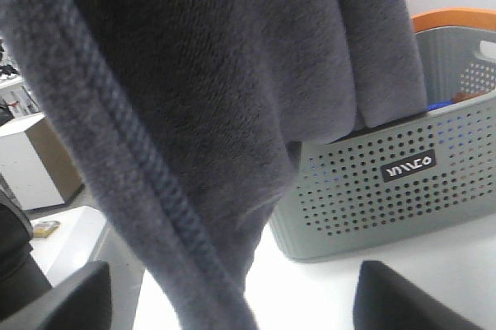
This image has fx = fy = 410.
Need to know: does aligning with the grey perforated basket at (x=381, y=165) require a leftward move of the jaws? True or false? false
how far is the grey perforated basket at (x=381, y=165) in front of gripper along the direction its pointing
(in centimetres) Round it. 25 cm
